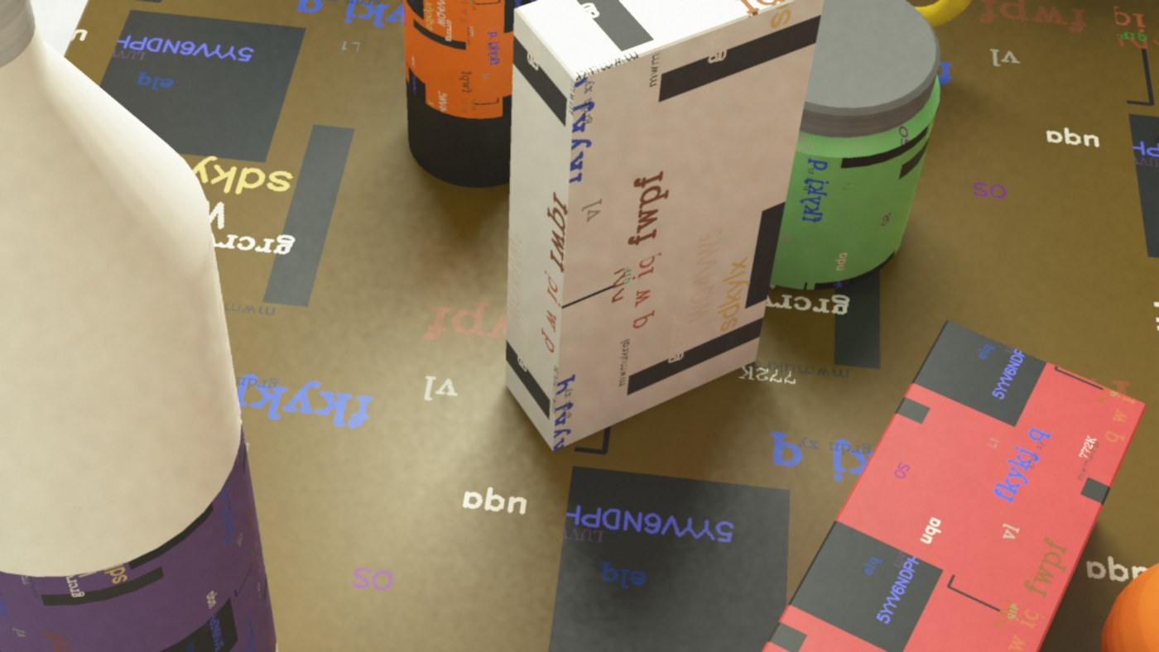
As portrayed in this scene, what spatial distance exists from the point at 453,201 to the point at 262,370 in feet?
0.381

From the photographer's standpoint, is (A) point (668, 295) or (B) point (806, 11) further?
(A) point (668, 295)

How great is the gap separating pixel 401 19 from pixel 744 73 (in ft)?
0.967

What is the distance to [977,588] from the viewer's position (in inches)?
22.31

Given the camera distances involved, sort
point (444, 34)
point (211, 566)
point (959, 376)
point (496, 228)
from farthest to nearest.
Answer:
point (496, 228), point (444, 34), point (959, 376), point (211, 566)

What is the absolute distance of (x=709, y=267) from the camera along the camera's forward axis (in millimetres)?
645

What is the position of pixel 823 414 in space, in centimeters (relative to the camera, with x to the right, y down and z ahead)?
(9.3, 3.4, 69.6)

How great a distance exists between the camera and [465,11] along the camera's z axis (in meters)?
0.692

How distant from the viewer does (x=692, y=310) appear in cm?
66.0

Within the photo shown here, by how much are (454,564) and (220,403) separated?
204 millimetres

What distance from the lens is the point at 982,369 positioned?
2.048 feet

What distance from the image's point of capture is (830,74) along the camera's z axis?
67.2 centimetres

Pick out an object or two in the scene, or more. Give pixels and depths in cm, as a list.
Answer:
- box [645,197]: 59.5 cm

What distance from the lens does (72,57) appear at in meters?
0.805

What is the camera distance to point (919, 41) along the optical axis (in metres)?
0.686

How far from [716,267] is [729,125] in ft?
0.235

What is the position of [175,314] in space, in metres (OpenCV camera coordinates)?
(-0.092, -0.003, 0.414)
